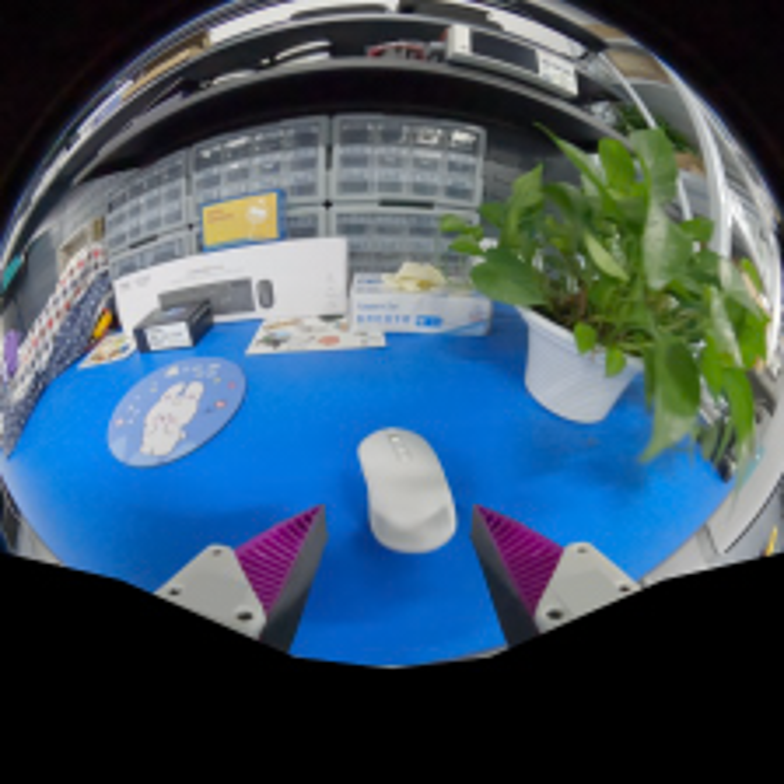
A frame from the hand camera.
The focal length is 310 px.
Write the position of the mouse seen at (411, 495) relative to the camera as x, y, z, in centimeters, using the axes x right, y down, z forward.
(1.3, 7.4, 21.0)
Estimate the offset from the camera to the potted plant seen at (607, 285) in centimeters, expressed along x right, y down, z forward.
(18.8, -9.3, 20.7)
